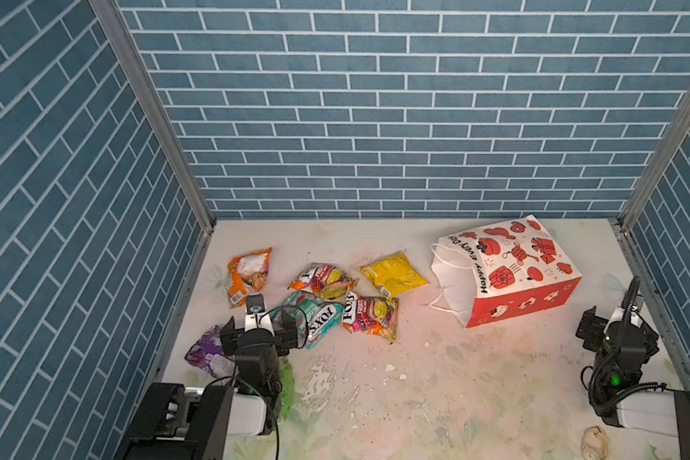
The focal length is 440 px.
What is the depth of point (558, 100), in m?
1.003
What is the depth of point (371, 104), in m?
1.009
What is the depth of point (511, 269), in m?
0.963
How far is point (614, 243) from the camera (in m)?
1.212
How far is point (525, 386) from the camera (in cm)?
93.6
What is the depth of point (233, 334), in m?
0.825
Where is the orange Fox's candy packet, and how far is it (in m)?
(327, 282), 1.058 m
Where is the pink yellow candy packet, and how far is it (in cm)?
(377, 314), 97.0 cm
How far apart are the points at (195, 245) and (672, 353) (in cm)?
126.0
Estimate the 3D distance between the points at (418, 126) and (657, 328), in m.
0.738
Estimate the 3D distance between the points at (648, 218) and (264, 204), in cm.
106.7
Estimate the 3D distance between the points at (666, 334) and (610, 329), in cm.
42.9
